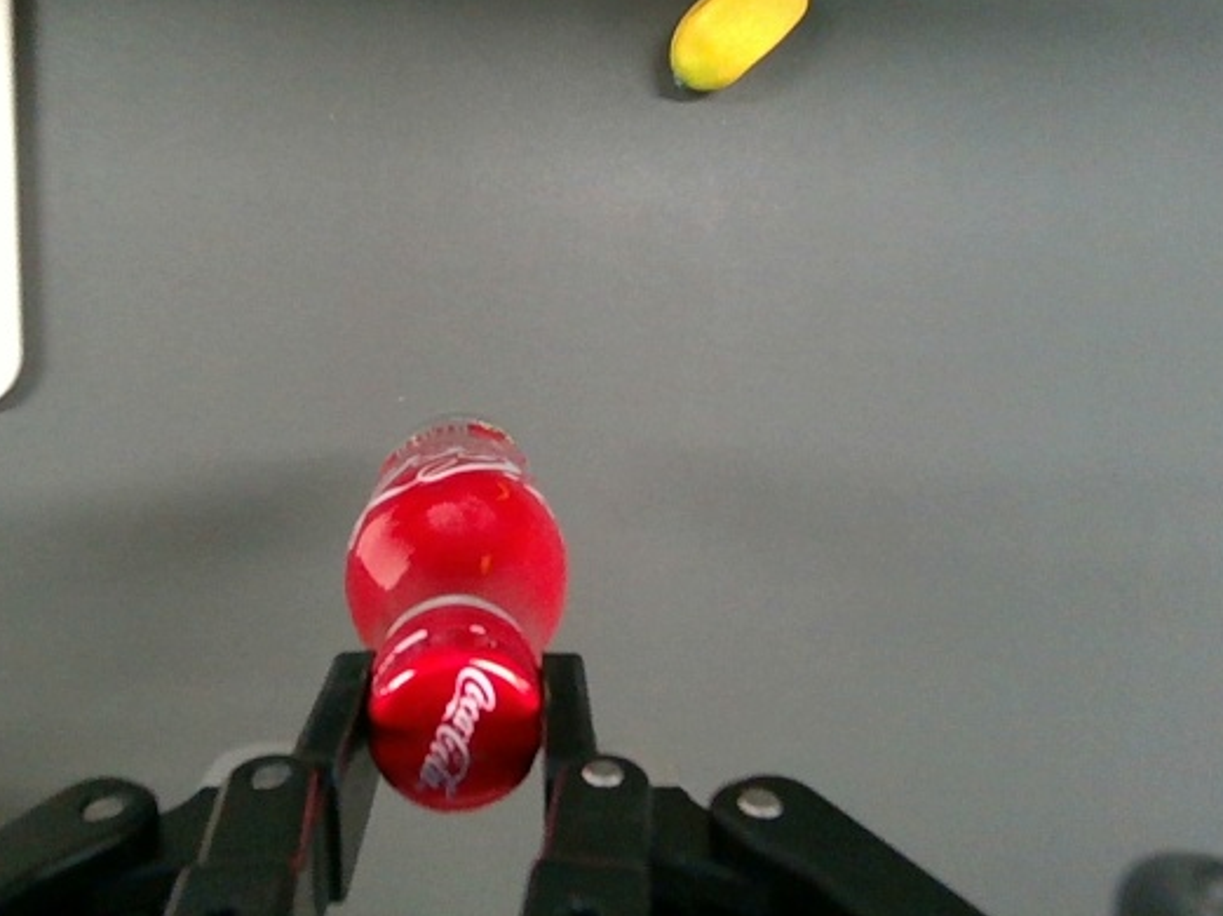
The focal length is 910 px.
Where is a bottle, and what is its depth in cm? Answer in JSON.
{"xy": [458, 550], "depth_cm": 17.3}
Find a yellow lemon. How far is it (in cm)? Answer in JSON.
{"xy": [752, 10], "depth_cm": 47.0}
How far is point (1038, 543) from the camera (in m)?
0.588
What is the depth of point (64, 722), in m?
0.530
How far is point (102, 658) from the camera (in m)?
0.527
